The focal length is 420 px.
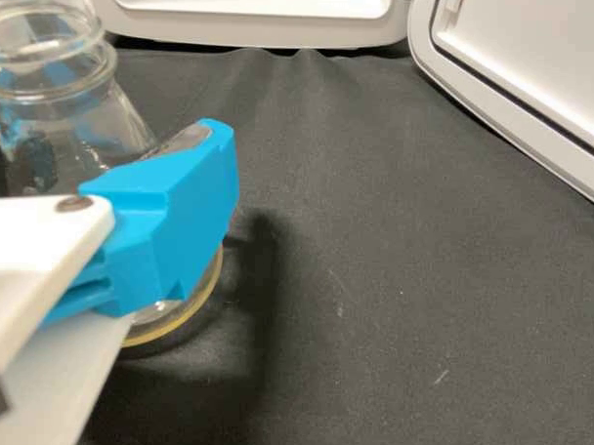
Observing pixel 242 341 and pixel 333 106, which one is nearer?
pixel 242 341

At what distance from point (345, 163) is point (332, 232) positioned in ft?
0.188

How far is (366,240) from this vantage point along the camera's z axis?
0.219 meters

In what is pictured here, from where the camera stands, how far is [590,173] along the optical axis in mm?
230

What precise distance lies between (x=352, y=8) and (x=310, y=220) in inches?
8.25

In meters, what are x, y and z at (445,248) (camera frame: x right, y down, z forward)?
(0.076, 0.013, 0.216)

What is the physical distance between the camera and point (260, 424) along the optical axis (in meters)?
0.158

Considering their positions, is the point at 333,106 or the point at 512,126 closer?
the point at 512,126

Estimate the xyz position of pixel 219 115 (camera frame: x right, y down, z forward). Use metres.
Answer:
(-0.053, -0.073, 0.293)

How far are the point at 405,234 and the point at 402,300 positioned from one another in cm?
4.0

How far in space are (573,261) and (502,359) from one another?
0.073 meters

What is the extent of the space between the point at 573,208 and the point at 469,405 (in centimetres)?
13.6

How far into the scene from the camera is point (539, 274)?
207 millimetres

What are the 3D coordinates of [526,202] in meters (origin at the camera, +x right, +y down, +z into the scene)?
(0.128, -0.011, 0.239)

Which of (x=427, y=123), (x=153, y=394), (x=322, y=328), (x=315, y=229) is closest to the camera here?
(x=153, y=394)

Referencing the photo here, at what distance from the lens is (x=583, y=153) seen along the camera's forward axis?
0.755 feet

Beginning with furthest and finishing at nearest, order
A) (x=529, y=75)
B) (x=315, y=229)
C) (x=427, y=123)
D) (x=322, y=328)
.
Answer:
1. (x=427, y=123)
2. (x=529, y=75)
3. (x=315, y=229)
4. (x=322, y=328)

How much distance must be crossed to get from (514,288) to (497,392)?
54 mm

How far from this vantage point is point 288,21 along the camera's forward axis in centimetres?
33.6

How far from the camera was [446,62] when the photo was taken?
0.298 m

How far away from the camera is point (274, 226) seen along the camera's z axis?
224 millimetres

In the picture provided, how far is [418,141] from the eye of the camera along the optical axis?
0.277 m

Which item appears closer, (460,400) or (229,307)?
(460,400)
